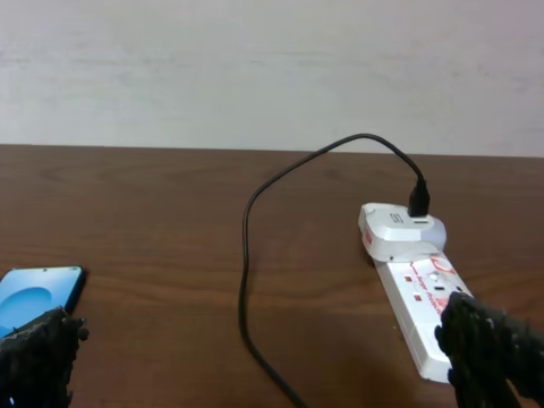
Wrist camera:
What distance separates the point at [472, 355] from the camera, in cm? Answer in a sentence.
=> The camera is separated from the point at [472, 355] by 8.6 centimetres.
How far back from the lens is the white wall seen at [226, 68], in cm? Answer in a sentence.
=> The z-distance from the camera to the white wall seen at [226, 68] is 54.7 centimetres.
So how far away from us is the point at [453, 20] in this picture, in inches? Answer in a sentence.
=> The distance between the lens and the point at [453, 20] is 20.8 inches.
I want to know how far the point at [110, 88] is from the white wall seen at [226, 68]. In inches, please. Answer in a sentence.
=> Measured in 3D, the distance from the point at [110, 88] to the white wall seen at [226, 68] is 7.3 inches.
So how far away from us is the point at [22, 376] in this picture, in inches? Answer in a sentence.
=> The point at [22, 376] is at a depth of 2.8 inches.
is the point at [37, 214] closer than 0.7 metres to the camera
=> yep
